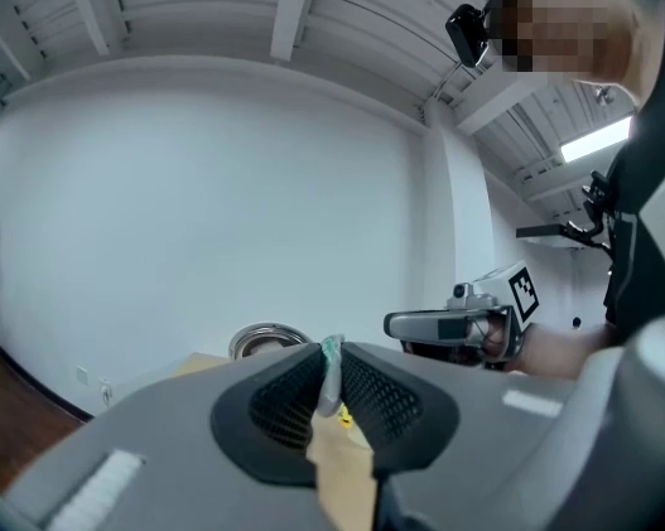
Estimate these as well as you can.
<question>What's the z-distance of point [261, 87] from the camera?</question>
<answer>Depth: 34.7 inches.</answer>
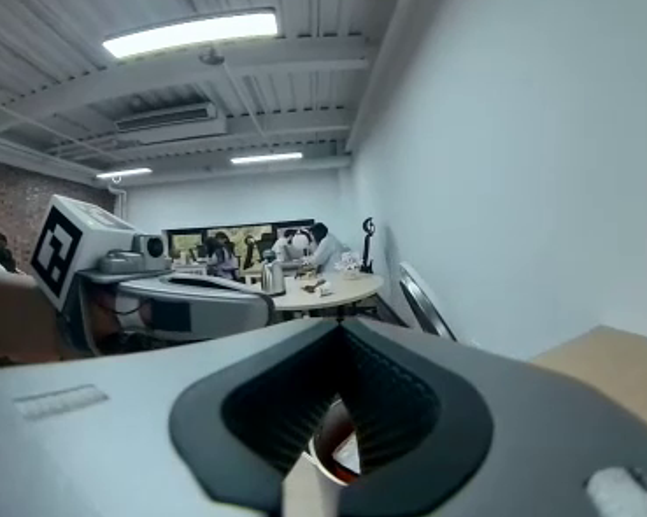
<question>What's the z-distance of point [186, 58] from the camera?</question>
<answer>Depth: 68.9 inches.</answer>
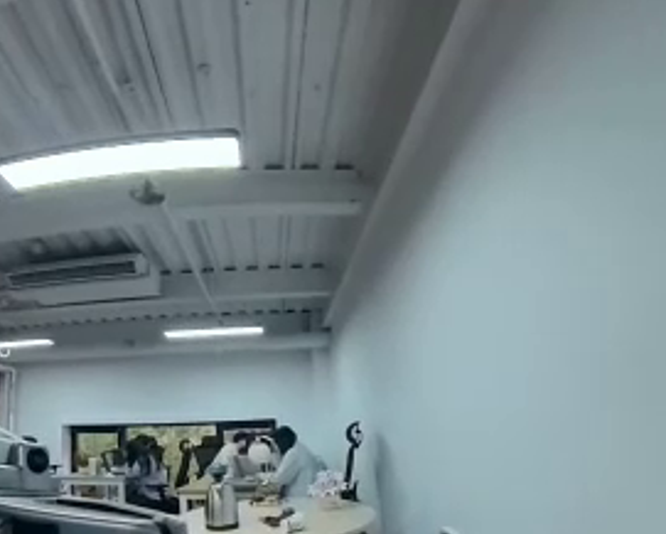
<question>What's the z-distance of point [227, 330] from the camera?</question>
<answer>Depth: 144.1 inches.</answer>
